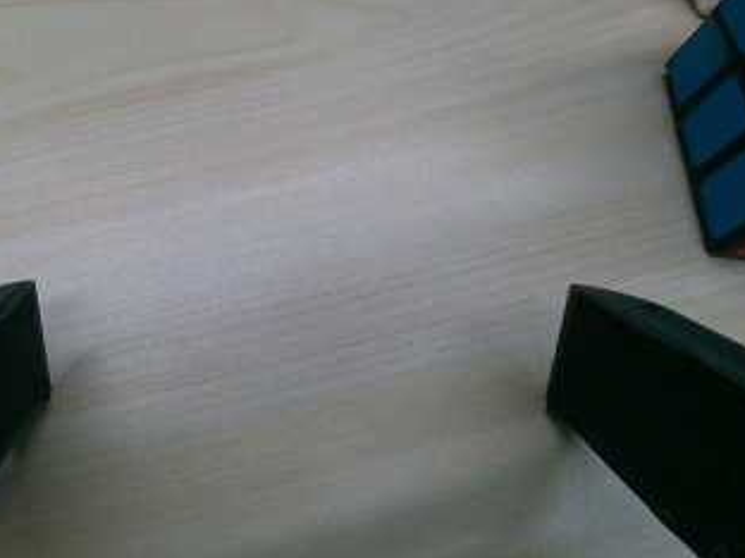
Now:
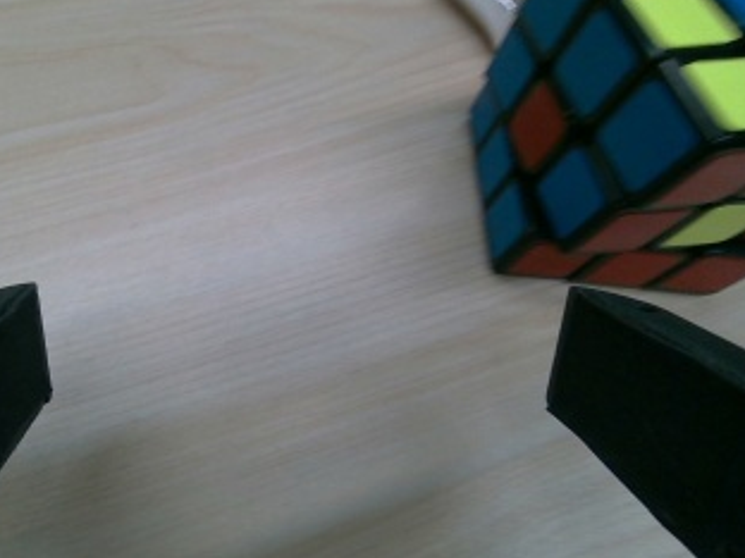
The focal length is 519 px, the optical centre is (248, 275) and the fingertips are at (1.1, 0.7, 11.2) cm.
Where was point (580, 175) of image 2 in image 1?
out of view
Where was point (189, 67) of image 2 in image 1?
[329, 8]
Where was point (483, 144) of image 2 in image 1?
[691, 103]
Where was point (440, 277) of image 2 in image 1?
[644, 256]
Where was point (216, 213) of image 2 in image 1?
[370, 169]
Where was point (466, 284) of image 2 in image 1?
[678, 266]
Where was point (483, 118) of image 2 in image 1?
[689, 71]
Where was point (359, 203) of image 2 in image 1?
[537, 166]
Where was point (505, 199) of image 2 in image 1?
[732, 170]
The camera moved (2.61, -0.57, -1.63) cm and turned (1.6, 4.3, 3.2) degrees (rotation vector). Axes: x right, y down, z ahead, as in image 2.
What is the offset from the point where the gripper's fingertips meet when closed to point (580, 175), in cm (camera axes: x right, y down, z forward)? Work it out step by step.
In image 1: out of view, so can't triangulate
Depth by eye ≈ 10.5 cm
Right of the camera = (x - centre x) × depth / focal length = (580 - 248) × 10.5 / 519 = 6.7 cm
Down from the camera = (y - centre y) × depth / focal length = (175 - 275) × 10.5 / 519 = -2.0 cm
From the fingertips = (right, down, depth) - fingertips = (6.7, -2.0, 10.5) - (1.1, 0.7, 11.2) = (5.6, -2.7, -0.7) cm
If I closed now, would that point be between the fingertips? no
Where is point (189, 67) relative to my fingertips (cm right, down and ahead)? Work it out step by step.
In image 1: (329, 8)
Lens distortion: small
Without the rotation = (329, 8) rotated by (-1.6, -4.3, -3.2) degrees = (274, 25)
Shift in x = 274 - 189 = 85 px
Pixels from centre = 274 - 248 = 26 px
Depth = (focal length × move right - pixels from centre × move ahead) / shift = (519 × 2.61 - 26 × (-1.63)) / 85 = (1354.59 - (-42.38)) / 85 = 1396.97 / 85 = 16.4 cm
Right of the camera = (x - centre x) × depth / focal length = (189 - 248) × 16.4 / 519 = -1.9 cm
Down from the camera = (y - centre y) × depth / focal length = (67 - 275) × 16.4 / 519 = -6.6 cm
From the fingertips = (right, down, depth) - fingertips = (-1.9, -6.6, 16.4) - (1.1, 0.7, 11.2) = (-3.0, -7.3, 5.2) cm
If I closed now, would that point be between the fingertips? no
